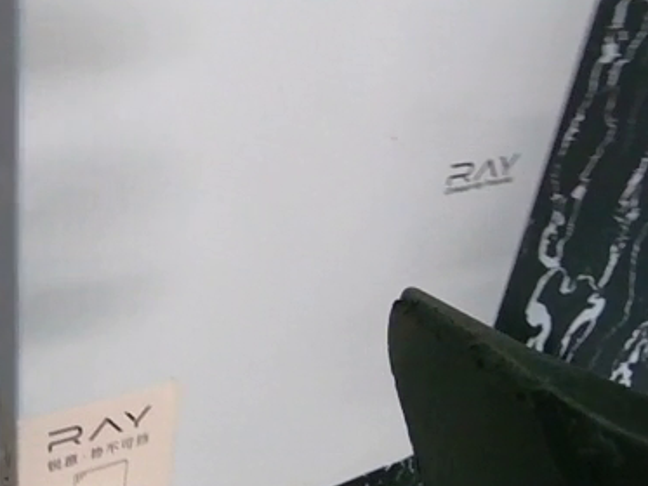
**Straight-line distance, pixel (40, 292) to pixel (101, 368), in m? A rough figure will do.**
I get 0.04 m.

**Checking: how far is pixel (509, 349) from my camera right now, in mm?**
115 mm from the camera.

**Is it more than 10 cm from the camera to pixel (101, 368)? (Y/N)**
Y

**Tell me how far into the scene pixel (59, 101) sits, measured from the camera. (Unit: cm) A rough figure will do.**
19 cm.

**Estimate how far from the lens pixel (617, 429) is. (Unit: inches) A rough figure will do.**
Estimated at 3 in.

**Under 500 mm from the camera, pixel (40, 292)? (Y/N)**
Y

